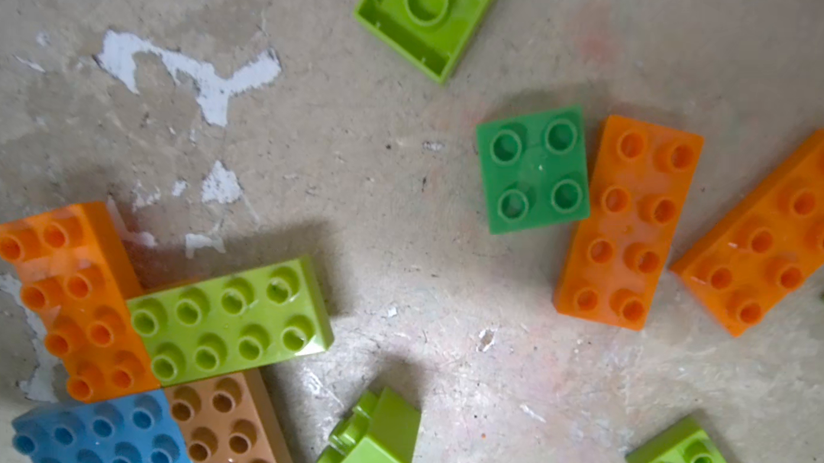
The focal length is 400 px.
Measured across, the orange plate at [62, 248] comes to 3 centimetres.
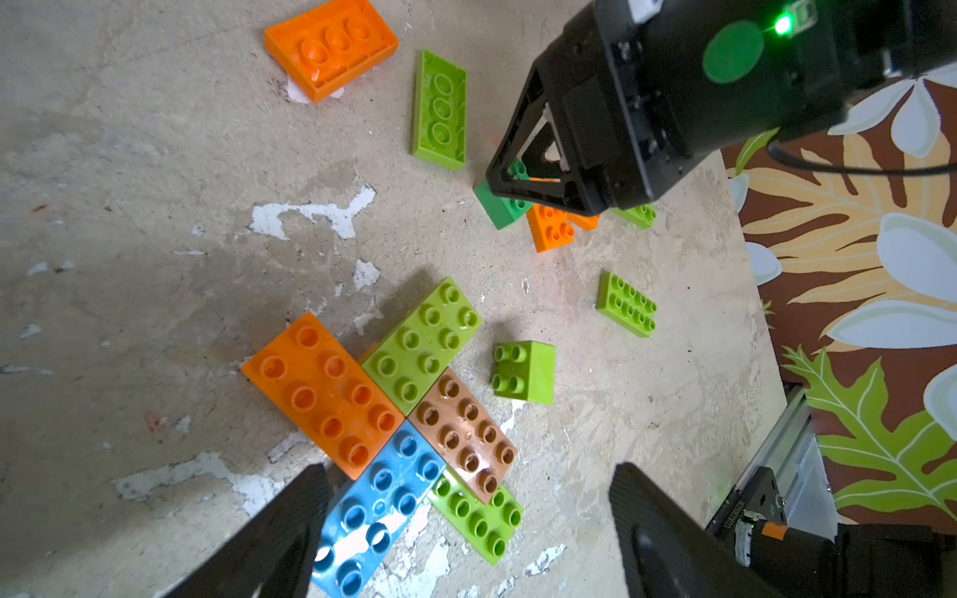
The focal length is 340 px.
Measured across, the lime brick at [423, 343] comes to 3 centimetres.
